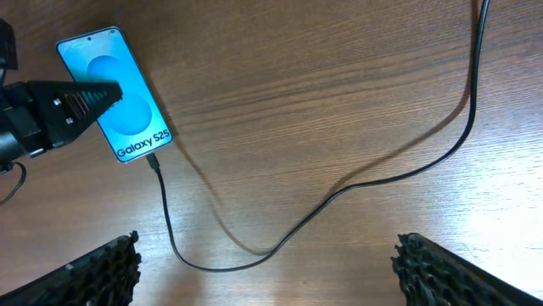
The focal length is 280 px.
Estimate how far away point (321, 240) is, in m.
0.34
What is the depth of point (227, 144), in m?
0.34
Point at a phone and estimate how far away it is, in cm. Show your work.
Location: (95, 53)
Edges: (86, 34), (145, 154)
Size in the image = √((145 - 86)² + (154 - 34)²) = 134 px
Real size ≈ 14.9 cm
Depth = focal length × real size / size in the image = 280 × 14.9 / 134 = 31.1 cm
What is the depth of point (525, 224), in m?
0.27
